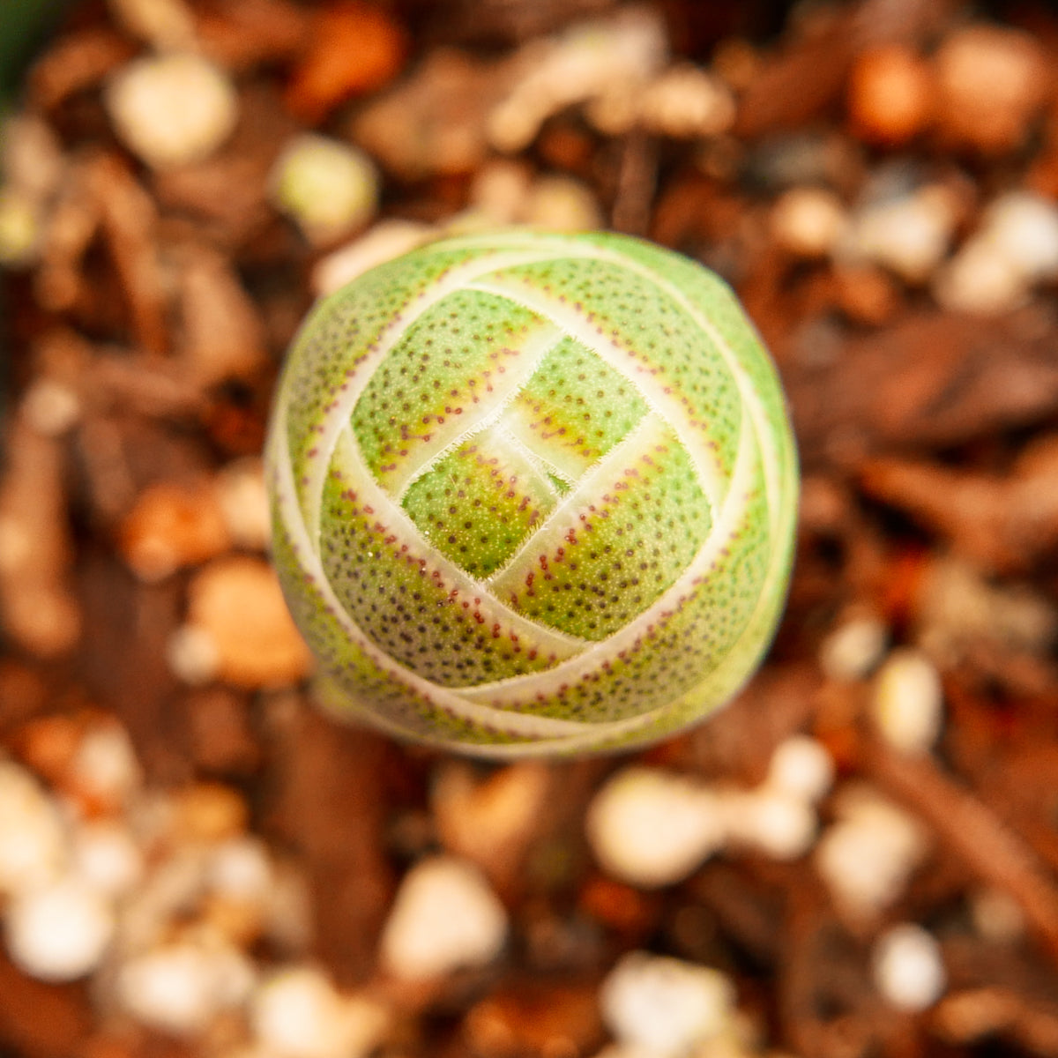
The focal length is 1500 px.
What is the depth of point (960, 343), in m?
0.064
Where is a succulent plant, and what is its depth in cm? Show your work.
Position in the image: (531, 493)
Opposite edges: (302, 328), (760, 658)
Size in pixels = sqrt((760 - 302)**2 + (658 - 328)**2) = 565 px
Real size ~ 1.7 cm
Depth = focal length * real size / size in pixels = 1500 * 1.7 / 565 = 4.5 cm
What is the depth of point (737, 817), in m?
0.066
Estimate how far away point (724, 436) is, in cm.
4.5
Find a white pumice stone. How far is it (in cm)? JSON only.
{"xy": [652, 826], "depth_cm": 6.4}
